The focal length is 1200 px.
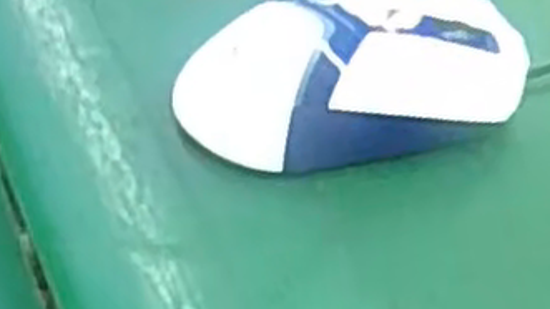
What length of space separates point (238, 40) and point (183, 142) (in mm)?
41

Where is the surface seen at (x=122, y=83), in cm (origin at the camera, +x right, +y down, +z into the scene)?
(-5.6, -2.6, 44.6)

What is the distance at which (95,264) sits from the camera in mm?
398

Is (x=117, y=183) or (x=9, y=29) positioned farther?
(x=9, y=29)

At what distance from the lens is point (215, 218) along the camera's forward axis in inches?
15.94

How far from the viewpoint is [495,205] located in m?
0.41

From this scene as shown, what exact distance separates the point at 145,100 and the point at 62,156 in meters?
0.04

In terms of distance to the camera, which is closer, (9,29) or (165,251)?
(165,251)

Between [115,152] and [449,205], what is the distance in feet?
0.39

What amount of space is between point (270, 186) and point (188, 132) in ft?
0.12

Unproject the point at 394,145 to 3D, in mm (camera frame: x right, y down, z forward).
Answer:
(41, -3, 411)

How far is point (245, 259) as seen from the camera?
39.2 centimetres

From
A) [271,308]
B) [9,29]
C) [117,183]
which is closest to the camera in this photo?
[271,308]

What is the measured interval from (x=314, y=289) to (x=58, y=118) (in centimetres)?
12.3

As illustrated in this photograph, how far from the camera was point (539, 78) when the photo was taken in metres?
0.44

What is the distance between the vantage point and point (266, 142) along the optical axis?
413mm

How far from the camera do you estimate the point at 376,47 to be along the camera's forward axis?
40.8 cm

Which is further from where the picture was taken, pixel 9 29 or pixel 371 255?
pixel 9 29

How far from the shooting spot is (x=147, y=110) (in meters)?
0.44

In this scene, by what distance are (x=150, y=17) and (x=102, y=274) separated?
11.6cm

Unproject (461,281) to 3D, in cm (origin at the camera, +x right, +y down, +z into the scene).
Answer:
(6.0, 4.1, 38.5)

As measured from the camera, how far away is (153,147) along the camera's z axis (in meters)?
0.43

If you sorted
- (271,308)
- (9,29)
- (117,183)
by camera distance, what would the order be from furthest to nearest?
(9,29), (117,183), (271,308)
